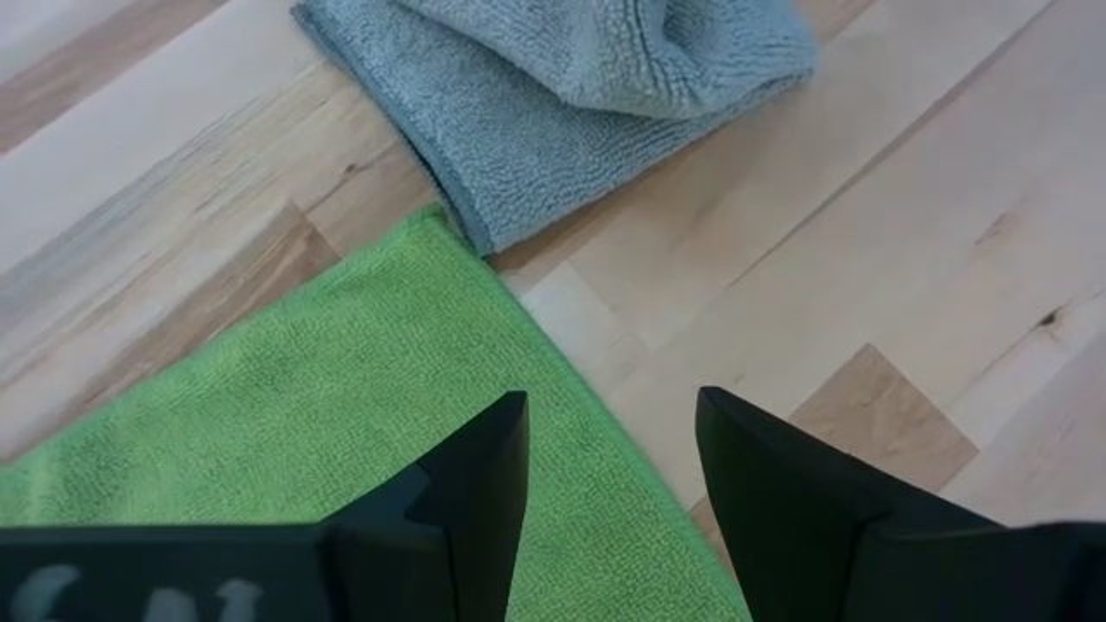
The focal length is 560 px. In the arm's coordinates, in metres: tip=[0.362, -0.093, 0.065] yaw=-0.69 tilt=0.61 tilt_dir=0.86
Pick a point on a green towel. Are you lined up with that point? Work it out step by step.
Green towel: pixel (313, 399)
Spot straight below the gripper: (589, 434)
Gap right in the picture ≈ -0.090 m
Gap up in the picture ≈ 0.011 m
Picture right, in the arm's axes = (cos(yaw), sin(yaw)) = (cos(-0.69), sin(-0.69)) = (0.771, -0.637)
Picture up, in the arm's axes = (-sin(yaw), cos(yaw)) = (0.637, 0.771)
Move = gap right × picture right + gap up × picture up = -0.090 × (0.771, -0.637) + 0.011 × (0.637, 0.771) = (-0.062, 0.066) m
New position = tip + move = (0.362, -0.093) + (-0.062, 0.066) = (0.300, -0.027) m
Length of the move = √((-0.062)² + 0.066²) = 0.091 m
Lined up (within 0.02 m)? 0.091 ≥ 0.02, so no
